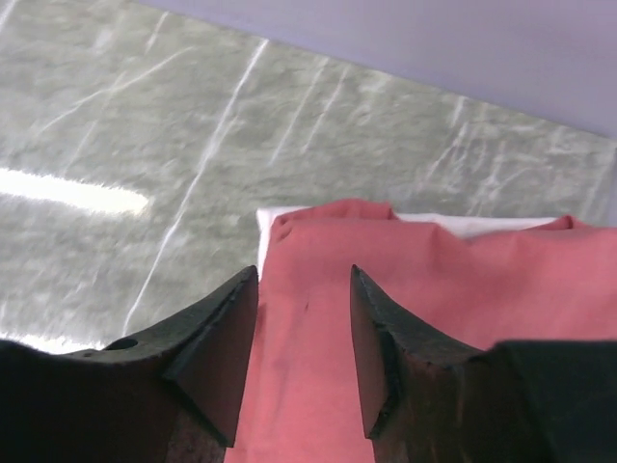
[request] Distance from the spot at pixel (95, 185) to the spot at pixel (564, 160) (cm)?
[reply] 37.7 cm or so.
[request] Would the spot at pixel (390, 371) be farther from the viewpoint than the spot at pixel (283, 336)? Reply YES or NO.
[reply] NO
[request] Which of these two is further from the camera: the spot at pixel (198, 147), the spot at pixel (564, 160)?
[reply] It's the spot at pixel (564, 160).
